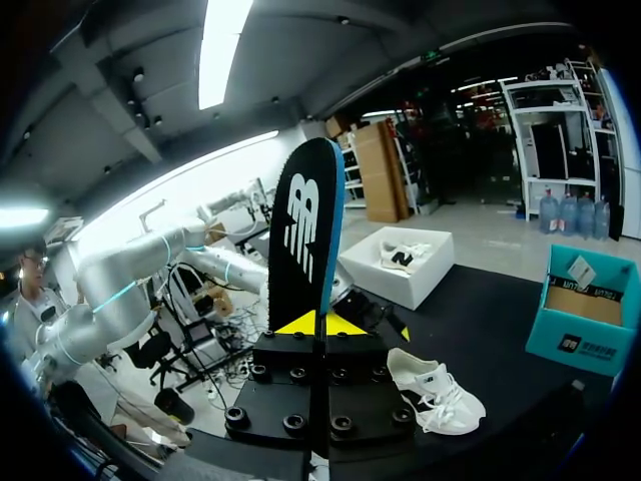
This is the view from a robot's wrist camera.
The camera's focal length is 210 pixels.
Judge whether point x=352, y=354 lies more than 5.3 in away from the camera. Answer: no
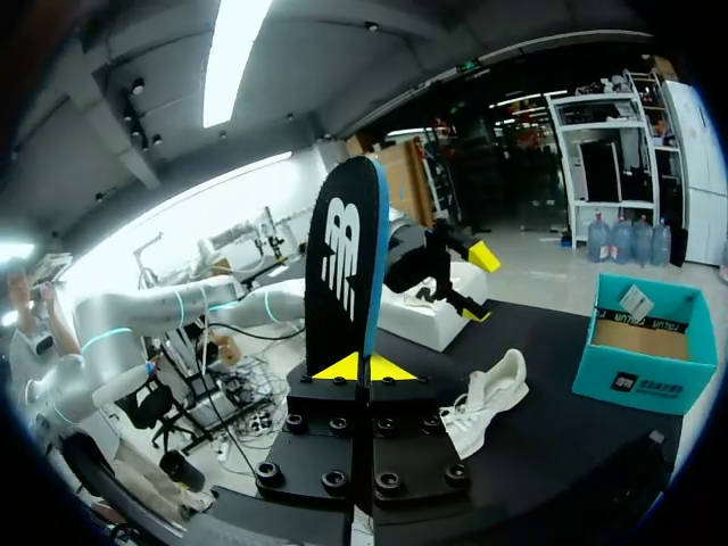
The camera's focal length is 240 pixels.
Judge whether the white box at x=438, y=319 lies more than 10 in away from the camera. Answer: yes
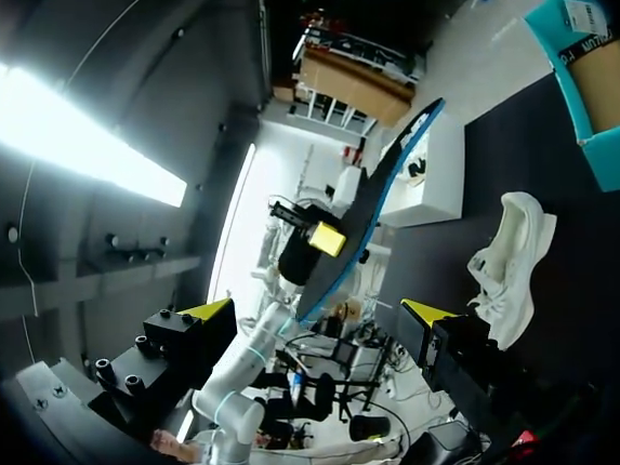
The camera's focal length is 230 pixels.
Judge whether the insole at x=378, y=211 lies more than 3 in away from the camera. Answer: yes
